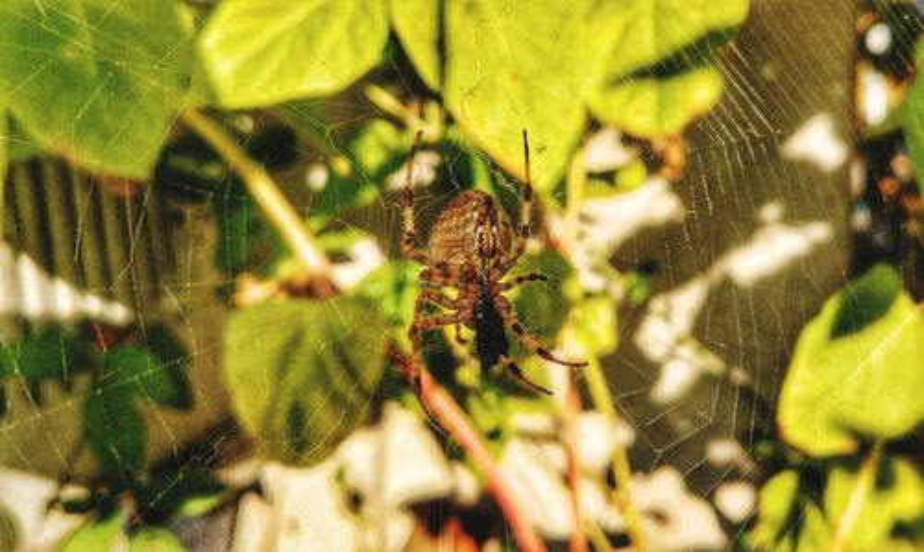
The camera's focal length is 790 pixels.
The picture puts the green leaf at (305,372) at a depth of 4 inches.
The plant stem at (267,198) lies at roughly 4 inches from the camera.
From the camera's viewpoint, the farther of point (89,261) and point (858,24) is point (858,24).
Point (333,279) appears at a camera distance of 4 inches.
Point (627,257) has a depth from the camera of 4 inches.
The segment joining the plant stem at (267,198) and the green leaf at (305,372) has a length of 1 inch.
